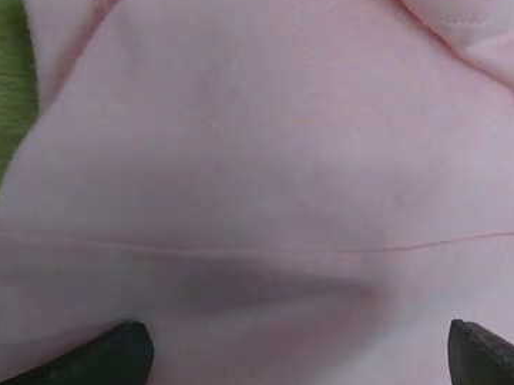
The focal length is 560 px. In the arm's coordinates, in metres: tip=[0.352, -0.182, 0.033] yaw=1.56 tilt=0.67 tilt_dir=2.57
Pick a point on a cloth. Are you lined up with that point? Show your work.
Cloth: at (319, 141)
Spot straight below the gripper: (274, 307)
Error right in the picture ≈ 0.015 m
Error up in the picture ≈ 0.047 m
Picture right, in the arm's axes = (cos(yaw), sin(yaw)) = (cos(1.56), sin(1.56)) = (0.011, 1.000)
Picture up, in the arm's axes = (-sin(yaw), cos(yaw)) = (-1.000, 0.011)
Move = error right · picture right + error up · picture up = 0.015 · (0.011, 1.000) + 0.047 · (-1.000, 0.011) = (-0.047, 0.016) m
New position = tip + move = (0.352, -0.182) + (-0.047, 0.016) = (0.305, -0.166) m
Length of the move = √((-0.047)² + 0.016²) = 0.050 m
Lined up (within 0.02 m)? 0.050 ≥ 0.02, so no
